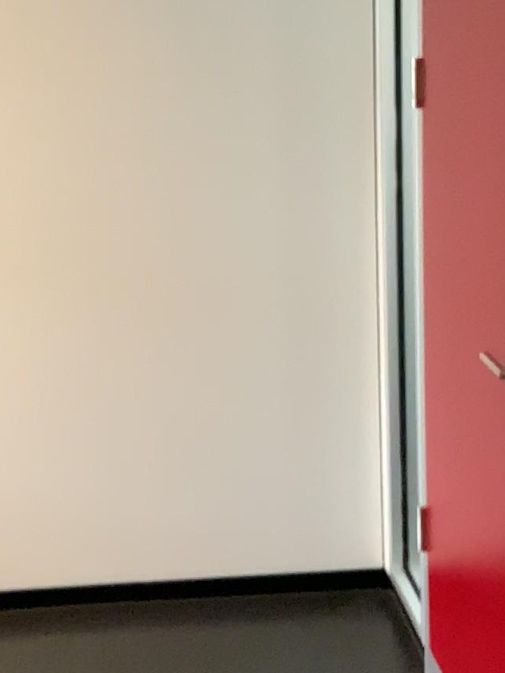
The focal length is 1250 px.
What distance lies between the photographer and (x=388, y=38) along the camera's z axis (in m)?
3.55

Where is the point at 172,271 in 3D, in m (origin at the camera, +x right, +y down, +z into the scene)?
(-0.24, -0.19, 3.68)

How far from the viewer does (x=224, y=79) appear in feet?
11.7

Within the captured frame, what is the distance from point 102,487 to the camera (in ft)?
12.5

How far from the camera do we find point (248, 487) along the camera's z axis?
3.83 metres

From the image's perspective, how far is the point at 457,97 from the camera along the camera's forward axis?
2601mm

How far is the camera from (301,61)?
358cm

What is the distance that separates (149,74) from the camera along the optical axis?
3555 mm

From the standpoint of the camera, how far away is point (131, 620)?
377cm

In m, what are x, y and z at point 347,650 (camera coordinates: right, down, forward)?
(0.26, 0.87, 3.54)

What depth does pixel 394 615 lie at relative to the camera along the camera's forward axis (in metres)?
3.72

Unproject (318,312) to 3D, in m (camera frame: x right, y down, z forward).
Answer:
(0.20, -0.07, 3.73)
